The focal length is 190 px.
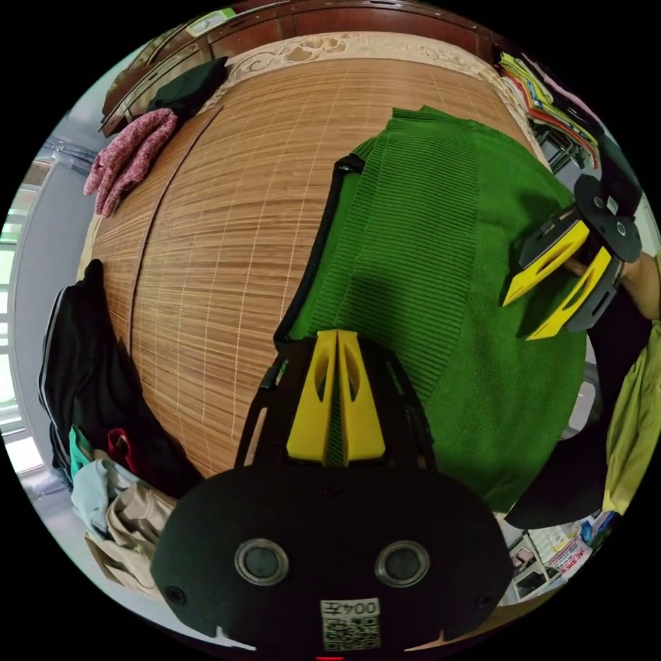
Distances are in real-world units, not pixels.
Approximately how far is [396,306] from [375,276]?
4.6cm

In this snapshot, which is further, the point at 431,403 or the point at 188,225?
the point at 188,225

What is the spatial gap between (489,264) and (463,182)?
0.133m

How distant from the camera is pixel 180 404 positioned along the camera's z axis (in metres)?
0.328

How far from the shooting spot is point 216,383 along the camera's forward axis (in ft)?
1.011

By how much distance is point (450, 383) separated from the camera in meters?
0.207

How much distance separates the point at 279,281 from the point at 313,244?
0.074 meters

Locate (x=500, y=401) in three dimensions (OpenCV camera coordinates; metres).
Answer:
(0.217, 0.083, 0.187)

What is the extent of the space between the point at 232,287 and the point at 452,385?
35.3 cm

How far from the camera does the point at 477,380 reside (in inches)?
7.79

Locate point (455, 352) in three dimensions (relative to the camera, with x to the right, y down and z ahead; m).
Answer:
(0.148, 0.017, 0.207)

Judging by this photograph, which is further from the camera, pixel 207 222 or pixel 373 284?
pixel 207 222

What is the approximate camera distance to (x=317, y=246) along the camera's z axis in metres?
0.258

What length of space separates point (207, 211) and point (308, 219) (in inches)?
8.99

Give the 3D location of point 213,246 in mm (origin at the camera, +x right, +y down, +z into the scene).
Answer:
(-219, -168, 295)

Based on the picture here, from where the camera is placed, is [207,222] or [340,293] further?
[207,222]

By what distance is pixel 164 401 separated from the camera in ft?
1.112

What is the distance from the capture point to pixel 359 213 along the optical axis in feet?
0.788

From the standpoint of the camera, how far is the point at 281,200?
26.9cm

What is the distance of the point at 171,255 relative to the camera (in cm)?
31.5

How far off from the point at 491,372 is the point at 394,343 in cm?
13.7
